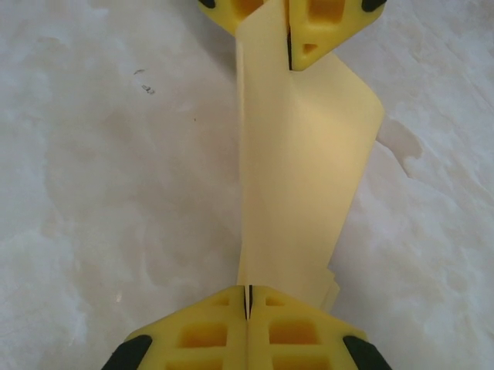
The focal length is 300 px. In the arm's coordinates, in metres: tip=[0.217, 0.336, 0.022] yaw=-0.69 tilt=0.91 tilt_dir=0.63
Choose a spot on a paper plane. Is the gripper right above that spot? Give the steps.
Paper plane: at (301, 169)
Going straight down, the gripper lands at: (235, 305)
Error right in the picture: about 0.024 m
Error up in the picture: about 0.052 m
Picture right, in the arm's axes = (cos(yaw), sin(yaw)) = (cos(-0.69), sin(-0.69)) = (0.771, -0.637)
Picture up, in the arm's axes = (-sin(yaw), cos(yaw)) = (0.637, 0.771)
Move = error right * picture right + error up * picture up = 0.024 * (0.771, -0.637) + 0.052 * (0.637, 0.771) = (0.052, 0.025) m
Target = tip + move = (0.217, 0.336) + (0.052, 0.025) = (0.269, 0.361) m
Length of the move = sqrt(0.052^2 + 0.025^2) = 0.058 m
Lined up (within 0.02 m)? 0.058 >= 0.02, so no
